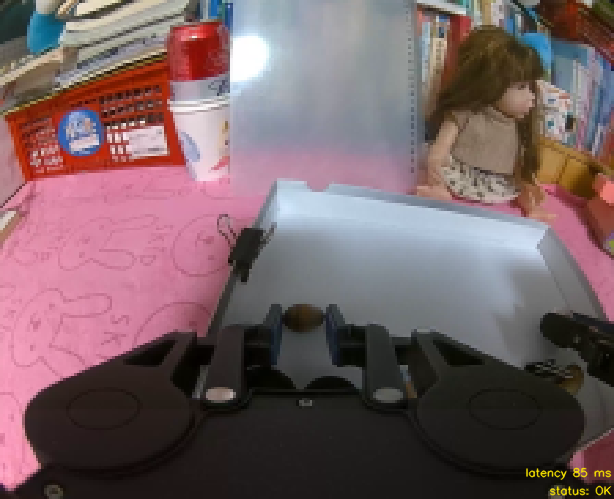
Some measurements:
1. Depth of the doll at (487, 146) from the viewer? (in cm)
28.9 cm.
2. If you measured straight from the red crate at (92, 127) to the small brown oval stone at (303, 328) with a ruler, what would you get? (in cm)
40.0 cm.
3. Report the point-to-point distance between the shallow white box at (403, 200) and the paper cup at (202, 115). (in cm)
21.4 cm.
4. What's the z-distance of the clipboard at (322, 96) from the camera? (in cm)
29.4 cm.
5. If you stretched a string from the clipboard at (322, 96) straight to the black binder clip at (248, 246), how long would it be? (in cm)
21.0 cm.
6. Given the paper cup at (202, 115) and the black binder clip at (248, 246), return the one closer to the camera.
The black binder clip.
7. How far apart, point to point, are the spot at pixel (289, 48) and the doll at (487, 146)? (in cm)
26.4 cm.
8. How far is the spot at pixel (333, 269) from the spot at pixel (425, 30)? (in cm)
34.4 cm.
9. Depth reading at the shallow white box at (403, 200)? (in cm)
24.5 cm.
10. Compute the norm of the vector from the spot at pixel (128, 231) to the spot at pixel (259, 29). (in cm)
25.3 cm.
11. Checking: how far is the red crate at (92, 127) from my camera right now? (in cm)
30.5 cm.
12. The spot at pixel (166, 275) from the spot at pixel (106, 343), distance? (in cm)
7.2 cm.
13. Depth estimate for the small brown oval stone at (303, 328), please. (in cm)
16.4 cm.
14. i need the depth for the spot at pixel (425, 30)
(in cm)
28.3 cm.
